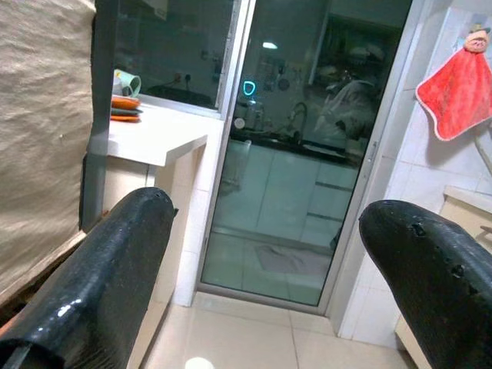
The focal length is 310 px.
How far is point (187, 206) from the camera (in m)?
1.08
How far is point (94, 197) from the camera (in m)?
0.48
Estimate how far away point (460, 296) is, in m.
0.06
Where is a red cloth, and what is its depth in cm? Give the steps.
Pixel: (458, 89)
Edges: (449, 58), (484, 121)
Size in the image = √((484 − 449)² + (121 − 58)²) = 72 px
Physical size ≈ 21.2 cm
Depth = focal length × physical size ÷ size in the image = 310 × 21.2 ÷ 72 = 91.3 cm
